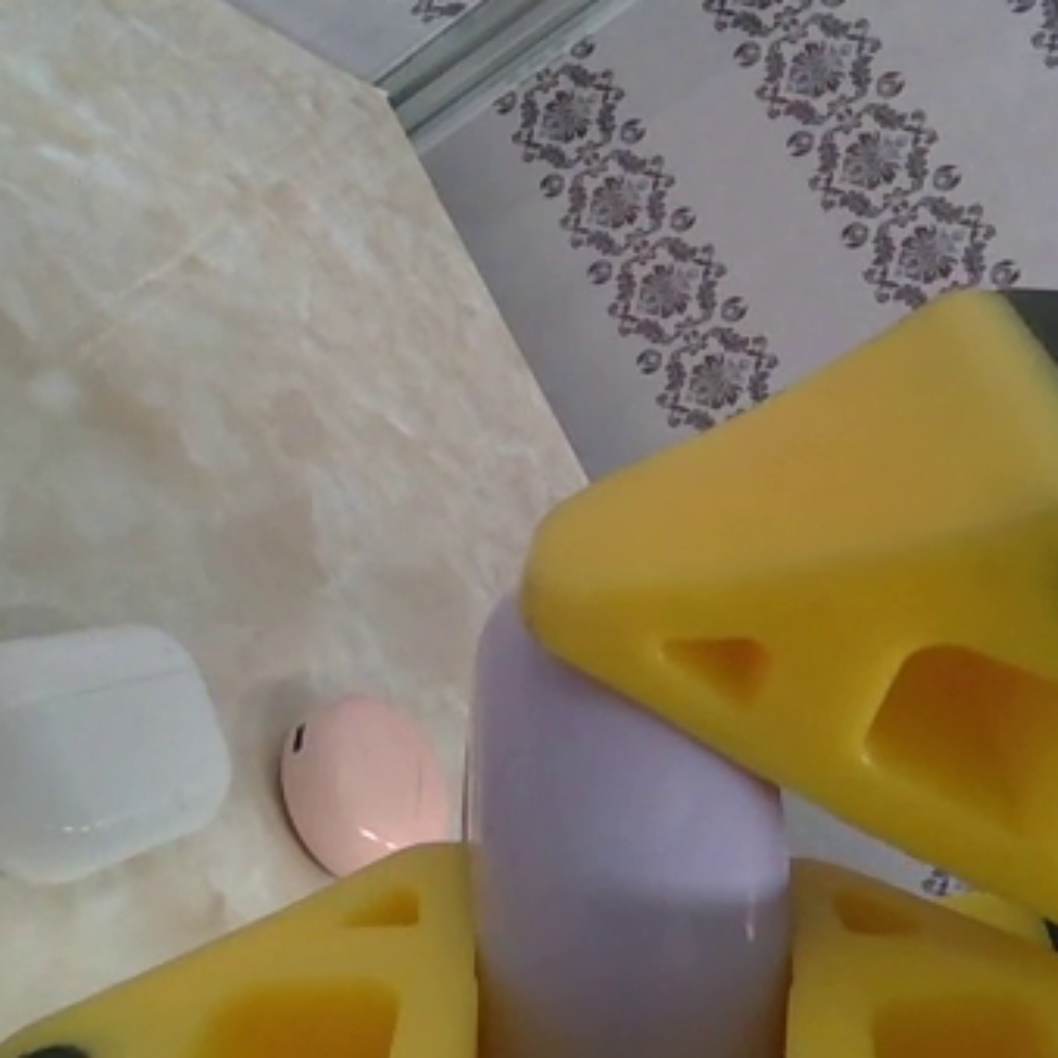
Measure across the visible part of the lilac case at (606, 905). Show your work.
Actual size ≈ 1.9 cm
Edges: (475, 905), (788, 905)
Apparent size = 788 − 475 = 313 px
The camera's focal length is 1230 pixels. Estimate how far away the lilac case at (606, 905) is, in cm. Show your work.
Depth = focal length × actual size ÷ apparent size = 1230 × 1.9 ÷ 313 = 7.5 cm
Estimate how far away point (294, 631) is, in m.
0.333
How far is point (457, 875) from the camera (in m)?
0.084
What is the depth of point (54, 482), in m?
0.280
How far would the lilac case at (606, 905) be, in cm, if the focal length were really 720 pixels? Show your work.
Depth = focal length × actual size ÷ apparent size = 720 × 1.9 ÷ 313 = 4.4 cm
